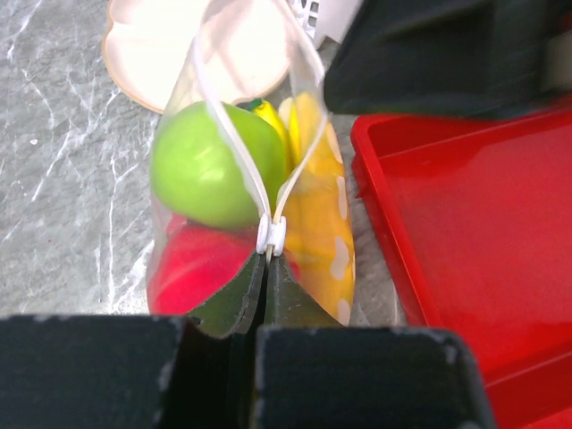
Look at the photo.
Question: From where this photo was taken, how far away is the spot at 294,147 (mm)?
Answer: 212 mm

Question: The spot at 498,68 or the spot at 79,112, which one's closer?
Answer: The spot at 498,68

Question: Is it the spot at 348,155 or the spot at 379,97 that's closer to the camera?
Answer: The spot at 379,97

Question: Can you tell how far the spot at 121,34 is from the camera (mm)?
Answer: 373 mm

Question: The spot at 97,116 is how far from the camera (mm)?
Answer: 382 mm

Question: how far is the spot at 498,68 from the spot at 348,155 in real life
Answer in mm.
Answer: 318 mm

